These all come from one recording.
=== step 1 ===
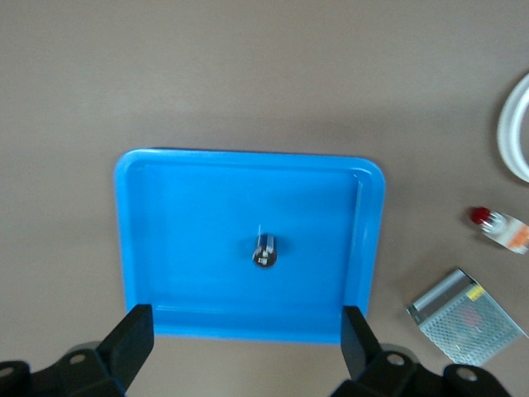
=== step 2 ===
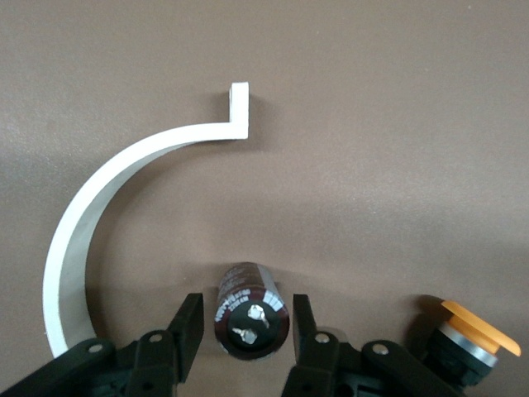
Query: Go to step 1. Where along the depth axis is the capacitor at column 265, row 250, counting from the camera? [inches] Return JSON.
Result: {"result_in": 15.5}
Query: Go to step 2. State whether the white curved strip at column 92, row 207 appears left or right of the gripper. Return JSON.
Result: {"result": "left"}
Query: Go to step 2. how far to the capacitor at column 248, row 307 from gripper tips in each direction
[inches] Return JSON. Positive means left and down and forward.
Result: {"left_in": -0.1, "down_in": -1.0, "forward_in": -1.6}
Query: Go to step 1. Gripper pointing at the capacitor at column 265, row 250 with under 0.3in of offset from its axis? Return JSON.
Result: {"result": false}
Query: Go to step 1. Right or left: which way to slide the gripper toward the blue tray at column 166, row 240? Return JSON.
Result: {"result": "left"}
